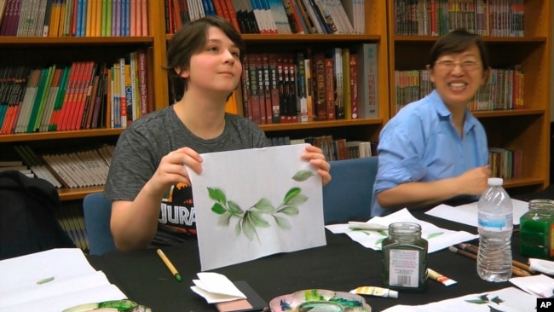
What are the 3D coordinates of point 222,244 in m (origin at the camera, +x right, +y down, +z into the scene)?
(-0.11, 0.17, 1.08)

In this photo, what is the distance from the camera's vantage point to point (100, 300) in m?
0.88

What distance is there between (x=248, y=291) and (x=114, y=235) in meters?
0.49

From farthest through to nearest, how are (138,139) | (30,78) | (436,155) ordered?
(30,78), (436,155), (138,139)

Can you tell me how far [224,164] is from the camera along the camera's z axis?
3.60 ft

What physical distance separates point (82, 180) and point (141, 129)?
1021 mm

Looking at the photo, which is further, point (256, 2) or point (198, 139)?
point (256, 2)

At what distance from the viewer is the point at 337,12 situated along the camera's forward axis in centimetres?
264

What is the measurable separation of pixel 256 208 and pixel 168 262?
205 millimetres

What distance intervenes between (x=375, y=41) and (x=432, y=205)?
131 cm

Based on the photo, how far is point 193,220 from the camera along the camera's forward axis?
1345 mm

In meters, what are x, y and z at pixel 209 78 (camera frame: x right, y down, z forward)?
(-0.18, -0.20, 1.44)

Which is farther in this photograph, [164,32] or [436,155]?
[164,32]

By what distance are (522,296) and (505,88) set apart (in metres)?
2.48

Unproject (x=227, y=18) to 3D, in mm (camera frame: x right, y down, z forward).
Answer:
(-220, -607, 2416)

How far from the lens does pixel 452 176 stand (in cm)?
174

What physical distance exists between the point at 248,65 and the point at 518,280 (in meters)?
1.72

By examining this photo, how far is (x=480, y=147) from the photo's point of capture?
184 centimetres

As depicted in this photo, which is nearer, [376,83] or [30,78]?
[30,78]

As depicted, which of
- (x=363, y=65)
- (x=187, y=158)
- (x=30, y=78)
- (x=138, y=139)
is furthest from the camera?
(x=363, y=65)

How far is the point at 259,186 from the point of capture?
1133 mm

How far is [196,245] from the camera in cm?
121

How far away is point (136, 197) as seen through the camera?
123cm
